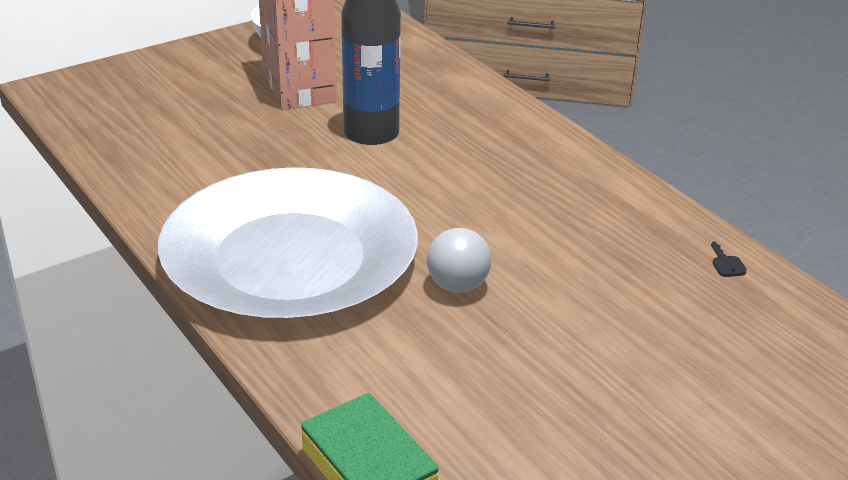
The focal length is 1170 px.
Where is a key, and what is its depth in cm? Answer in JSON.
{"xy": [727, 263], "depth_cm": 107.3}
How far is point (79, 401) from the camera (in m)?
1.746
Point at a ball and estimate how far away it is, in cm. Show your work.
Location: (459, 260)
Edges: (459, 228), (459, 292)
Size in pixels = 292 - 228 = 64 px
Actual size ≈ 5.5 cm
Depth = focal length × actual size / size in pixels = 1170 × 5.5 / 64 = 100.5 cm
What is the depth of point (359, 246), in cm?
107.9
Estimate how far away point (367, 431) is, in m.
0.852
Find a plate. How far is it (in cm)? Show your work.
Location: (287, 242)
Edges: (158, 242), (417, 242)
Size in pixels = 417 - 158 = 259 px
Actual size ≈ 23.2 cm
Depth = focal length × actual size / size in pixels = 1170 × 23.2 / 259 = 104.8 cm
